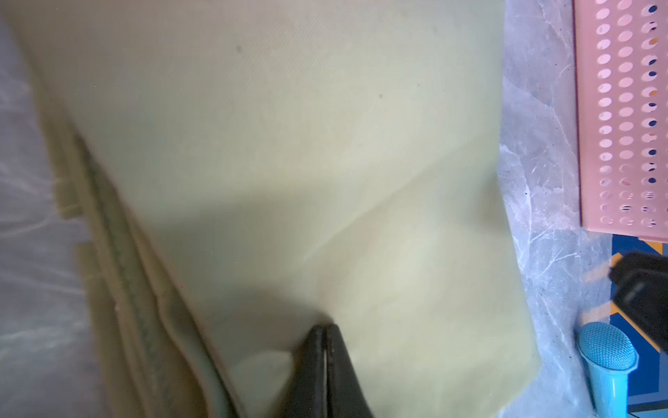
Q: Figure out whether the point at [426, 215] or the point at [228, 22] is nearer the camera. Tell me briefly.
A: Looks like the point at [228, 22].
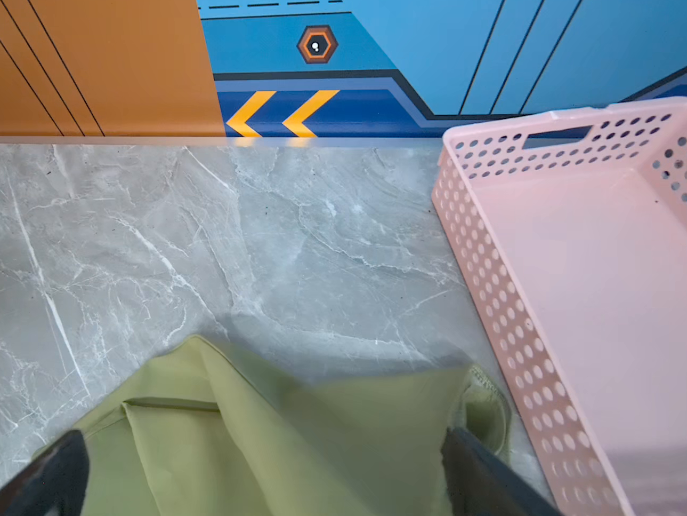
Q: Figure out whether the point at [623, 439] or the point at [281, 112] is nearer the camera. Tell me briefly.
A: Looks like the point at [623, 439].
